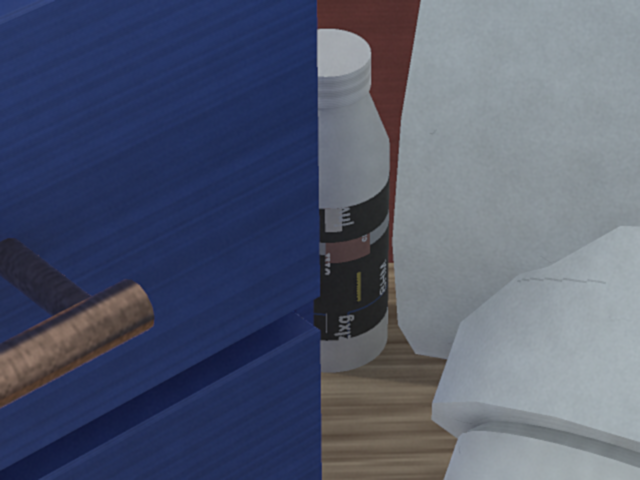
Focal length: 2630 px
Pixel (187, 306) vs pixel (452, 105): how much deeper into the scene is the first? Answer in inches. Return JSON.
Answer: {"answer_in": 4.9}
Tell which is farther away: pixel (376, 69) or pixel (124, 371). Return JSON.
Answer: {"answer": "pixel (376, 69)"}
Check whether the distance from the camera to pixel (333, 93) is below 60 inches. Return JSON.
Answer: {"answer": true}
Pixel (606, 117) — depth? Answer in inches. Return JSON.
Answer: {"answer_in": 17.4}
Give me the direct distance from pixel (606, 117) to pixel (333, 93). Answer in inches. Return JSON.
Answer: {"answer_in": 17.8}
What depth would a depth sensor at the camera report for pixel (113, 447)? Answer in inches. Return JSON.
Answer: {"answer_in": 22.8}
